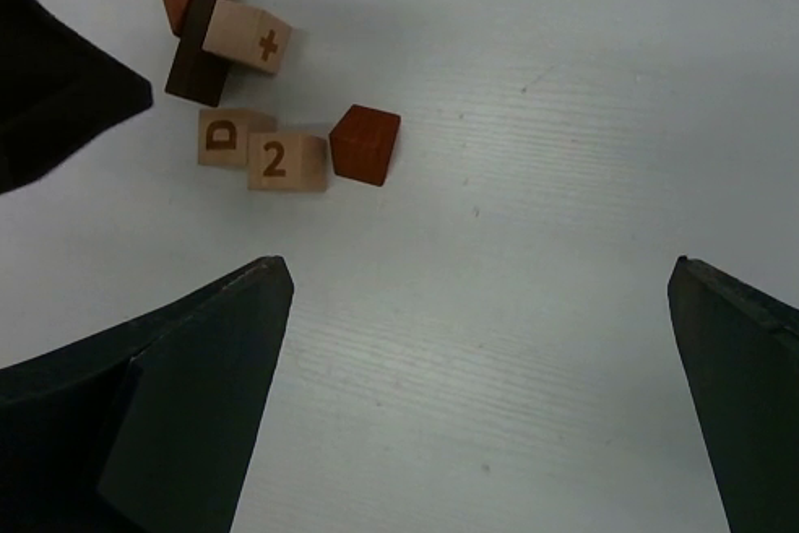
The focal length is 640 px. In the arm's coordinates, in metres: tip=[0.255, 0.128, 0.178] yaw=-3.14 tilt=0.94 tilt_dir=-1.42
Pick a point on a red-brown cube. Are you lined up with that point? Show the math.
Red-brown cube: at (362, 137)
Spot straight below the gripper: (549, 250)
Offset right in the image ≈ -0.093 m
Offset up in the image ≈ 0.058 m
Image right, in the arm's axes = (cos(yaw), sin(yaw)) = (cos(-3.14), sin(-3.14)) = (-1.000, -0.002)
Image up, in the arm's axes = (-sin(yaw), cos(yaw)) = (0.002, -1.000)
Move = offset right × image right + offset up × image up = -0.093 × (-1.000, -0.002) + 0.058 × (0.002, -1.000) = (0.093, -0.058) m
Goal = tip + move = (0.255, 0.128) + (0.093, -0.058) = (0.348, 0.070) m
Distance to move = √(0.093² + (-0.058)²) = 0.110 m
Lined up (within 0.02 m)? 0.110 ≥ 0.02, so no
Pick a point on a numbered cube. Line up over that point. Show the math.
Numbered cube: at (288, 160)
Spot straight below the gripper: (549, 250)
Offset right in the image ≈ -0.129 m
Offset up in the image ≈ 0.045 m
Image right, in the arm's axes = (cos(yaw), sin(yaw)) = (cos(-3.14), sin(-3.14)) = (-1.000, -0.002)
Image up, in the arm's axes = (-sin(yaw), cos(yaw)) = (0.002, -1.000)
Move = offset right × image right + offset up × image up = -0.129 × (-1.000, -0.002) + 0.045 × (0.002, -1.000) = (0.129, -0.045) m
Goal = tip + move = (0.255, 0.128) + (0.129, -0.045) = (0.384, 0.083) m
Distance to move = √(0.129² + (-0.045)²) = 0.137 m
Already lined up (within 0.02 m)? 0.137 ≥ 0.02, so no
